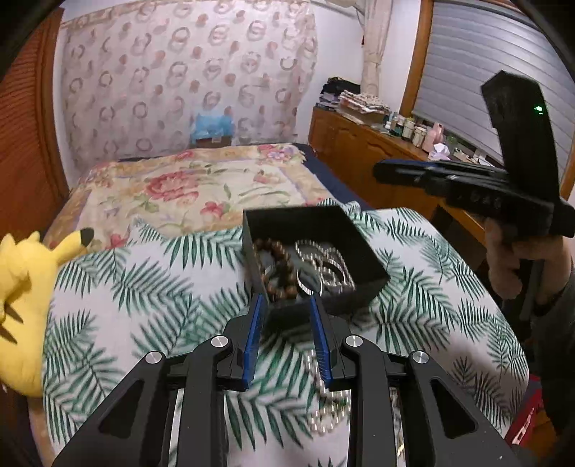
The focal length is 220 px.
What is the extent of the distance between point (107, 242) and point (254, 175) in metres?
0.744

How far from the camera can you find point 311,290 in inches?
9.56

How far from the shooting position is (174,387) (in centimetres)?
6.2

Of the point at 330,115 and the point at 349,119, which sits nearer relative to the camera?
the point at 349,119

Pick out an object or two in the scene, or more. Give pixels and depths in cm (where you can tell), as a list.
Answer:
- floral bedspread (194, 187): 90.9 cm
- palm-leaf cloth (151, 287): 21.7 cm
- black open box (345, 230): 27.7 cm
- yellow plush toy (22, 298)
- pearl strand (329, 410)
- pale beaded necklace (329, 260)

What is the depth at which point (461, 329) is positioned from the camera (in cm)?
23.0

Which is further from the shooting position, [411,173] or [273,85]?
[273,85]

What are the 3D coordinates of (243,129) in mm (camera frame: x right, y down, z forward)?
(-401, -1066, 1815)

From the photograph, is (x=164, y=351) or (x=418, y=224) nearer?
(x=164, y=351)

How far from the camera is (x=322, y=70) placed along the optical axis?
165.0 centimetres

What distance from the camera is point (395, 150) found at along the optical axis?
49.47 inches

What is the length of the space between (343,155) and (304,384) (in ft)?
6.093

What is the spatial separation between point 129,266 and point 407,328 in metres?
0.356

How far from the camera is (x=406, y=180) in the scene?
0.144 m

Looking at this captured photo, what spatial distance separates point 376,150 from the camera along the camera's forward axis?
1.395 meters

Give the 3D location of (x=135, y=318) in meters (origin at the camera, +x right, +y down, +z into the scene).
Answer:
(-0.163, 0.078, 0.186)

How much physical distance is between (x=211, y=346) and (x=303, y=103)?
2.304 m

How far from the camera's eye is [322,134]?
1.921 meters
